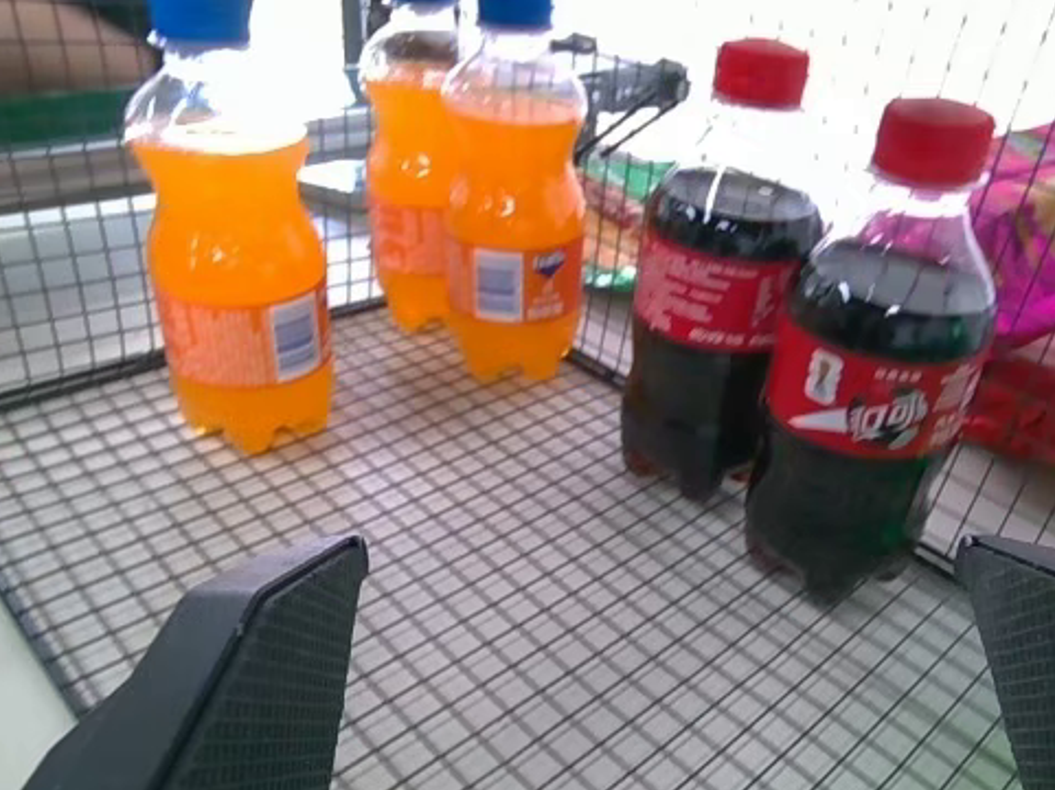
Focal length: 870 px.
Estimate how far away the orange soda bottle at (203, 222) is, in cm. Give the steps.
Physical size ≈ 5.3 cm
Opposite edges: (149, 233), (300, 205)
Size in the image = √((300 − 149)² + (233 − 205)²) = 154 px
Distance = focal length × physical size ÷ size in the image = 870 × 5.3 ÷ 154 = 29.9 cm
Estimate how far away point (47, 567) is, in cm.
29.9
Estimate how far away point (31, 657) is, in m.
0.270
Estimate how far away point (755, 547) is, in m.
0.318
